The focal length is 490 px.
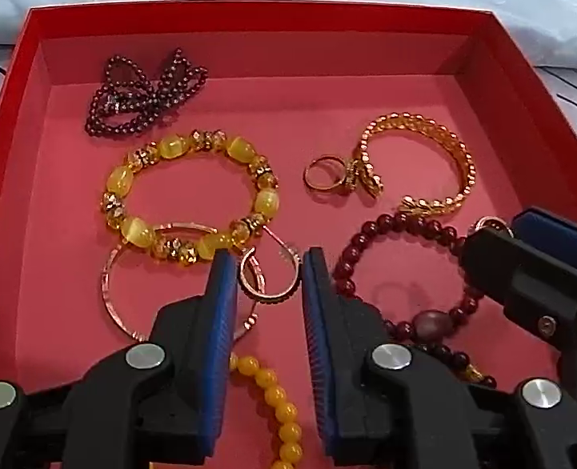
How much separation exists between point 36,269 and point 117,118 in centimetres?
8.3

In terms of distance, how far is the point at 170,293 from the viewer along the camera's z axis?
7.25 inches

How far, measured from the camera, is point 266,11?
0.210 meters

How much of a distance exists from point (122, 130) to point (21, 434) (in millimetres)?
167

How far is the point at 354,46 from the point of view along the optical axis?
0.237m

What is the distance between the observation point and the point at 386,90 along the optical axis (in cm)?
25.3

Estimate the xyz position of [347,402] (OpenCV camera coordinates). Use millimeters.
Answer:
(10, 28, 78)

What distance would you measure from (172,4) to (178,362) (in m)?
0.170

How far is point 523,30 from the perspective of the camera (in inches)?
10.06

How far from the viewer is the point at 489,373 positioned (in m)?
0.184

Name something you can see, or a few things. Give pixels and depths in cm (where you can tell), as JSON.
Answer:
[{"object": "red tray", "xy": [2, 191], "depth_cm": 15.8}, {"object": "small rose-gold earring", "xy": [266, 278], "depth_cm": 19.3}, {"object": "yellow bead bracelet", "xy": [258, 454]}, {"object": "yellow-and-gold beaded bracelet", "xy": [190, 191]}, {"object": "gold ring", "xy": [325, 172]}, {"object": "thin rose-gold hoop", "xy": [138, 286]}]

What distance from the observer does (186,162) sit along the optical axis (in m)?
0.214

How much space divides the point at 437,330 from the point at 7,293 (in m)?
0.162

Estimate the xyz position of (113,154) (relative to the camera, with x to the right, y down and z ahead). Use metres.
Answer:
(-0.079, -0.034, 0.209)

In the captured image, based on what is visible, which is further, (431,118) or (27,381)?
(431,118)

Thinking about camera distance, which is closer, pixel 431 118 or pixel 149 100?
pixel 149 100

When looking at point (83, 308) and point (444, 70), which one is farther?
point (444, 70)

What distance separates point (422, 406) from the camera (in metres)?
0.072
